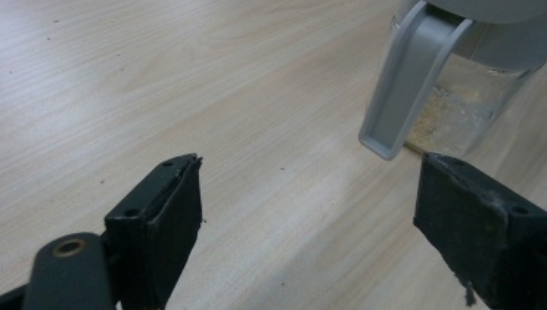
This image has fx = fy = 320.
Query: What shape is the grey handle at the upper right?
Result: It is a long, flat strip with raised edges and a rounded-off end.
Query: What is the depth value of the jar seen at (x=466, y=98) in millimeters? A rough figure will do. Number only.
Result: 157
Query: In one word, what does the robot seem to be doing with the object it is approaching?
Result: Grasping
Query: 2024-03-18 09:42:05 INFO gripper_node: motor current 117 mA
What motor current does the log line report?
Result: 117 mA
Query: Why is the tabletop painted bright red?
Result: The tabletop isn't red; it's a pale wood-grain surface.
